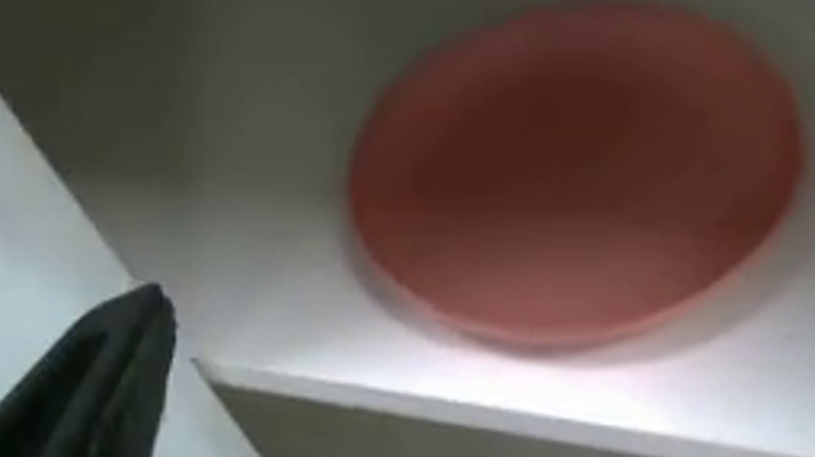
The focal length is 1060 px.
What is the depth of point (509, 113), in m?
0.38
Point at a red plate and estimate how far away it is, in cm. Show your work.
Position in the image: (580, 151)
Opposite edges: (361, 246), (794, 101)
Size in pixels = √((794 - 361)² + (246 - 101)²) = 457 px
Real size ≈ 15.5 cm
Depth = focal length · real size / size in pixels = 1060 · 15.5 / 457 = 36.0 cm
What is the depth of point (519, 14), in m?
0.43
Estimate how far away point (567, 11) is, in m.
0.40
